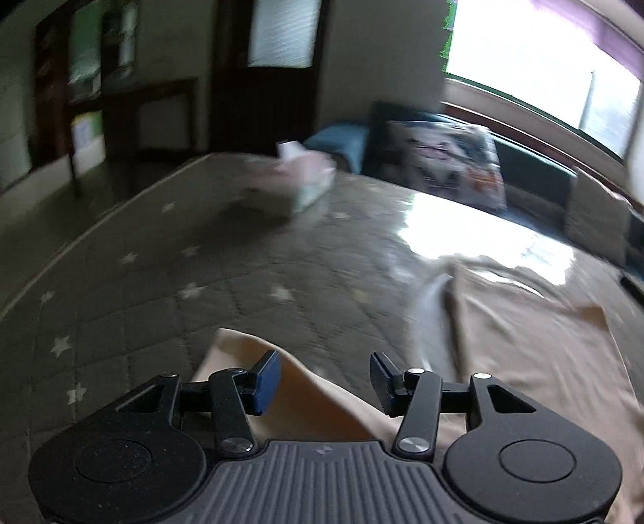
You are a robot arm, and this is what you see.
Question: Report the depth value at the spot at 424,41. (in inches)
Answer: I'd estimate 56.2 in.

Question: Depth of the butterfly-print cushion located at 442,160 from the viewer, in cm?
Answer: Estimated at 138.0 cm.

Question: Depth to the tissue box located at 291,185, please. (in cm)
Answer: Its depth is about 37.9 cm.

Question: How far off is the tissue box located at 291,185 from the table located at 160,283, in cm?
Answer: approx 19.9 cm

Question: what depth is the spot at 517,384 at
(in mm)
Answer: About 228 mm from the camera.

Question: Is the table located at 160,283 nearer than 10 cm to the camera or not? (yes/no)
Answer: no

